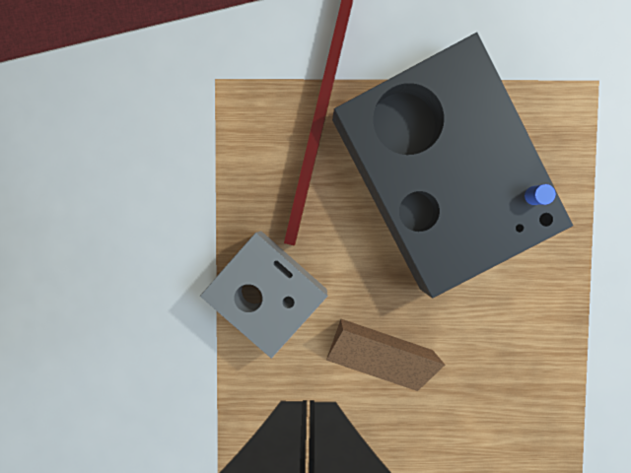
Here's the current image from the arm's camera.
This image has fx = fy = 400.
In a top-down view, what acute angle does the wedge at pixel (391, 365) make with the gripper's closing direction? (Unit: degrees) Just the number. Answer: 18
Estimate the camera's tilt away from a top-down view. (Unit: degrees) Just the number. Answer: 3
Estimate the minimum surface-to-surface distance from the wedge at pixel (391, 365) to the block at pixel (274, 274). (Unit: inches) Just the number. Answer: 1.0
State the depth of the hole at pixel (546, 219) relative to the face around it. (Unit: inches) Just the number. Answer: 0.4
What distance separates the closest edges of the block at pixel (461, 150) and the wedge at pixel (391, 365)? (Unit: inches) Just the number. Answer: 1.8
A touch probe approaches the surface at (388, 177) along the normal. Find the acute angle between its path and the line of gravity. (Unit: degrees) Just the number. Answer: 0
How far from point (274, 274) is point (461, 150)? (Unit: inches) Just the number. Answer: 6.8
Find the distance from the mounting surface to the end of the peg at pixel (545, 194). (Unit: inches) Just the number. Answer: 0.6
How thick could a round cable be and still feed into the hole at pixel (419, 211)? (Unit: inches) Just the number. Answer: 1.2
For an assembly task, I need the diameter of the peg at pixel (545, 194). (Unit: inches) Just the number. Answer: 0.6
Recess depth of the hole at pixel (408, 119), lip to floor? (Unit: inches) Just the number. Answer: 1.0
